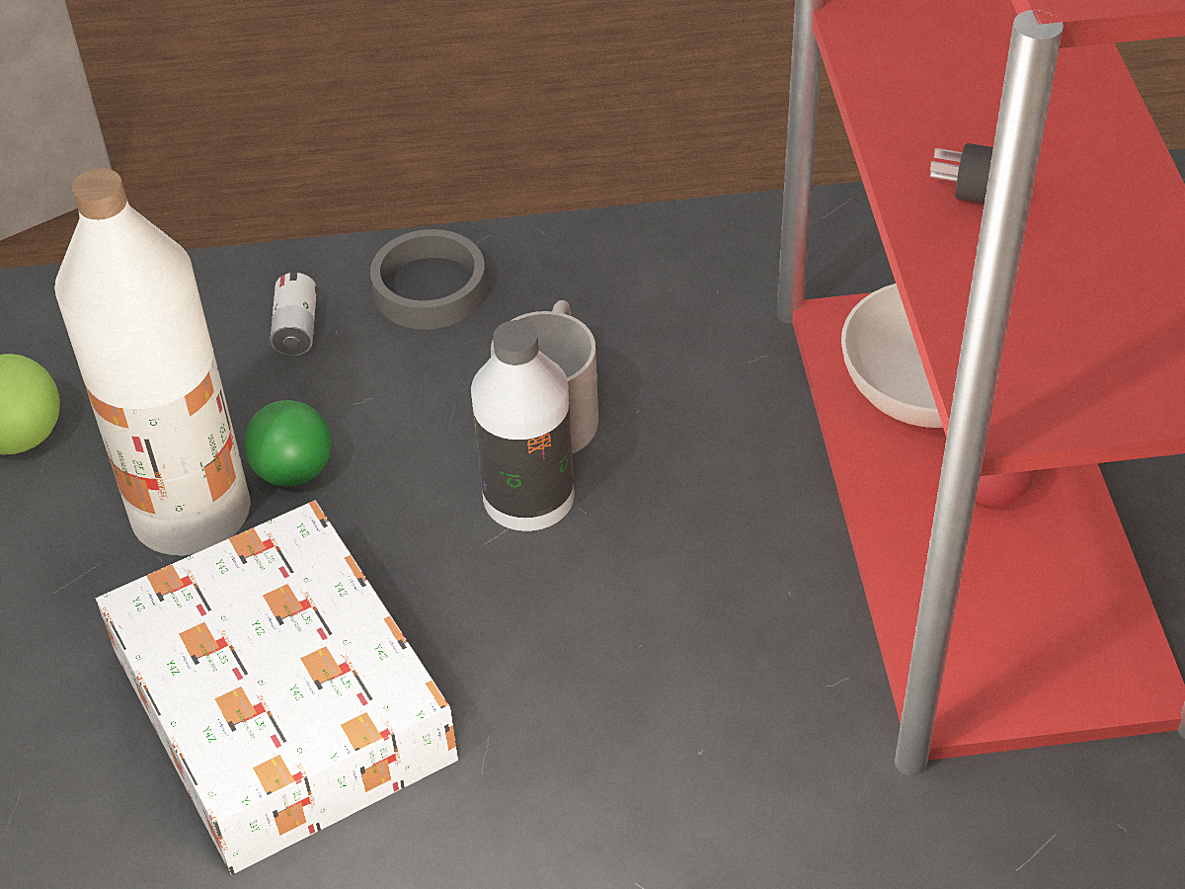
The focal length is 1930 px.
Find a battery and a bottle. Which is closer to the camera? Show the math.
Battery: pixel (293, 314), depth ≈ 150.3 cm
Bottle: pixel (150, 372), depth ≈ 125.0 cm
Depths: 125.0 < 150.3
Closer: bottle
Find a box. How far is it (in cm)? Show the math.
Location: (277, 684)
Edge pixels: (214, 545), (350, 814)
Size in the image = √((350 - 214)² + (814 - 545)²) = 301 px
Real size ≈ 21.0 cm
Depth = focal length × real size / size in the image = 1930 × 21.0 / 301 = 134.7 cm
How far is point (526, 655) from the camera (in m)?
1.321
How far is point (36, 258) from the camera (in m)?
3.009
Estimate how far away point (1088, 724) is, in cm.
125.4
